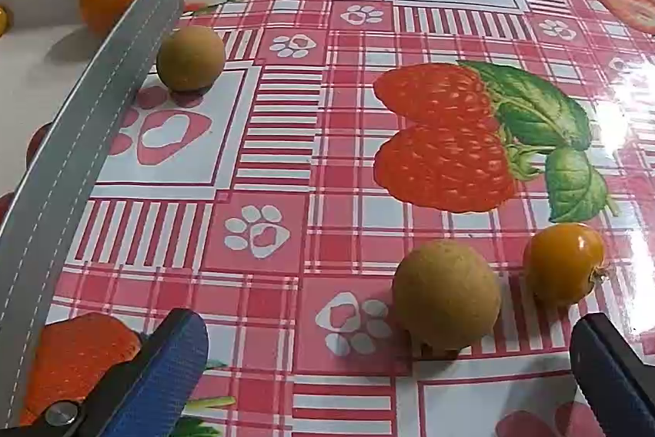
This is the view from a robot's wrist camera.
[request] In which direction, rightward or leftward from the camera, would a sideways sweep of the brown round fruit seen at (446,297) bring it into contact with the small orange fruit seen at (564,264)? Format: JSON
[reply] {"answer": "rightward"}
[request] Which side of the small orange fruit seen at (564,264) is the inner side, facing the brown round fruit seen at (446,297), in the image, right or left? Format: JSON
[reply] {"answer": "left"}
